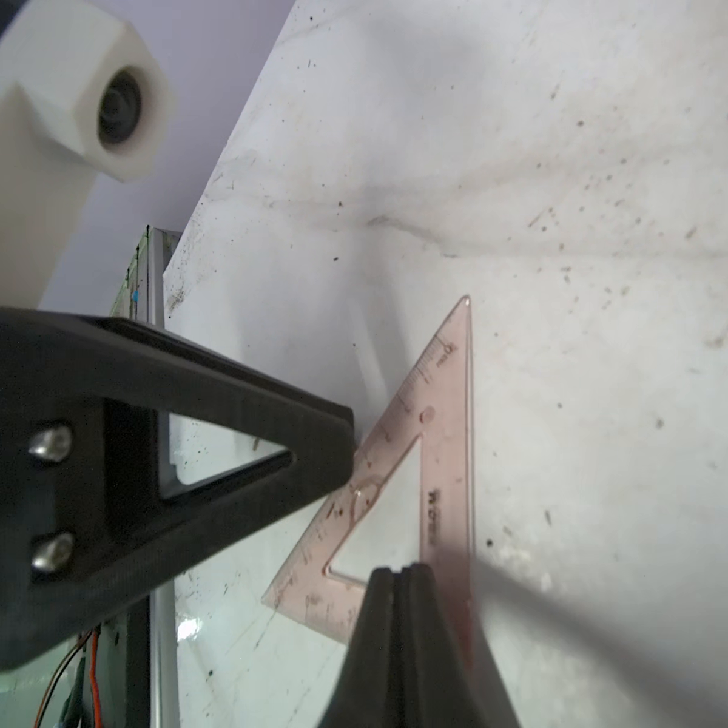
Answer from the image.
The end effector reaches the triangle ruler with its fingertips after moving 1.1 inches left, 1.3 inches down and 0.8 inches forward.
